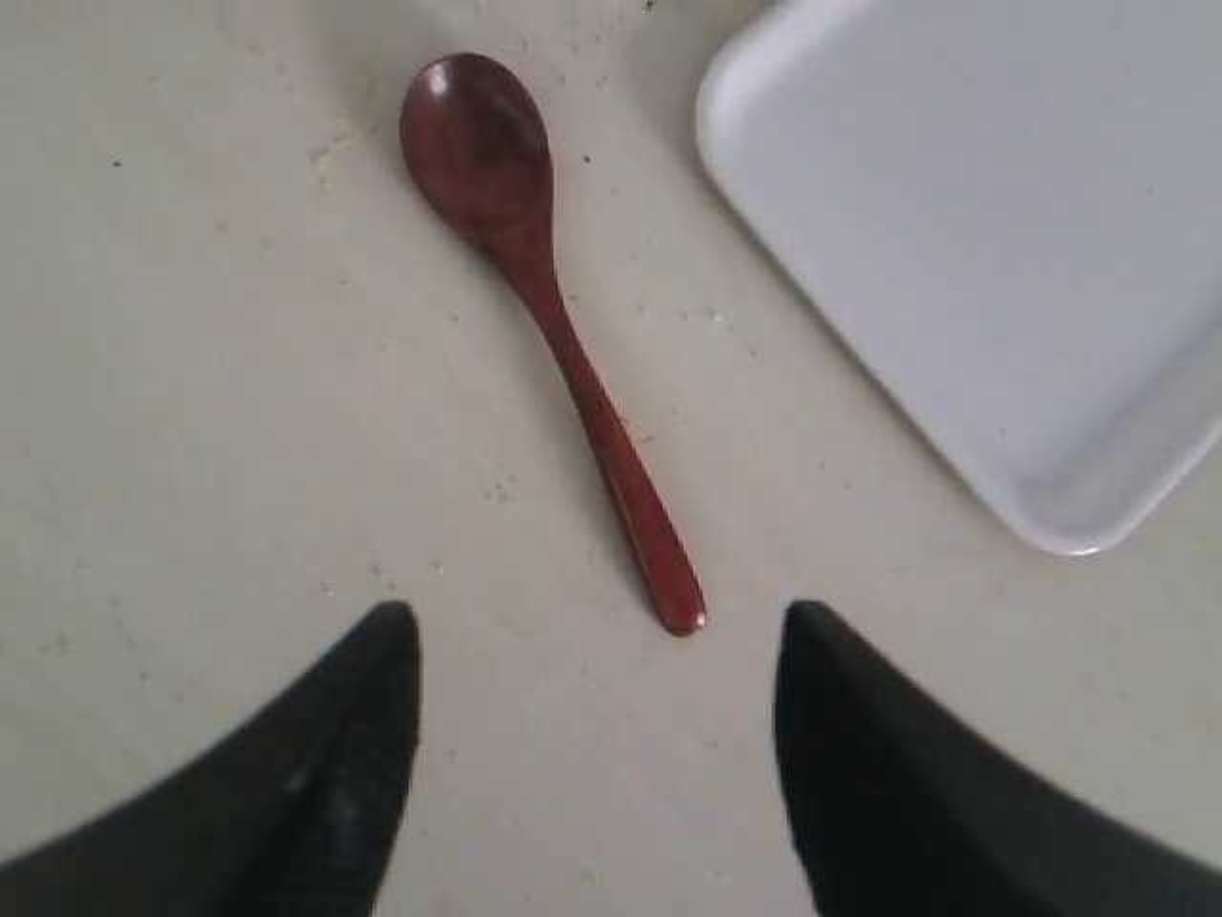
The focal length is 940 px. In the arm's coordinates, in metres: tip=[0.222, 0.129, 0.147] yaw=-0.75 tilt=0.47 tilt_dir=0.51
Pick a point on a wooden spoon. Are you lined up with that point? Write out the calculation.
Wooden spoon: pixel (472, 132)
Going straight down, the gripper lands at: (510, 570)
Offset right in the image: about -0.015 m
Offset up in the image: about 0.126 m
Image right, in the arm's axes = (cos(yaw), sin(yaw)) = (cos(-0.75), sin(-0.75)) = (0.732, -0.682)
Image up, in the arm's axes = (-sin(yaw), cos(yaw)) = (0.682, 0.732)
Move = offset right * image right + offset up * image up = -0.015 * (0.732, -0.682) + 0.126 * (0.682, 0.732) = (0.075, 0.102) m
Target = tip + move = (0.222, 0.129) + (0.075, 0.102) = (0.297, 0.231) m
Length of the move = sqrt(0.075^2 + 0.102^2) = 0.127 m
Lined up (within 0.02 m)? 0.127 >= 0.02, so no
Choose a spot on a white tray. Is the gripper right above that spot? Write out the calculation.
White tray: pixel (986, 180)
Going straight down, the gripper lands at: (510, 570)
Offset right in the image: about 0.156 m
Offset up in the image: about 0.130 m
Image right, in the arm's axes = (cos(yaw), sin(yaw)) = (cos(-0.75), sin(-0.75)) = (0.732, -0.682)
Image up, in the arm's axes = (-sin(yaw), cos(yaw)) = (0.682, 0.732)
Move = offset right * image right + offset up * image up = 0.156 * (0.732, -0.682) + 0.130 * (0.682, 0.732) = (0.203, -0.011) m
Target = tip + move = (0.222, 0.129) + (0.203, -0.011) = (0.425, 0.118) m
Length of the move = sqrt(0.203^2 + (-0.011)^2) = 0.203 m
Lined up (within 0.02 m)? 0.203 >= 0.02, so no
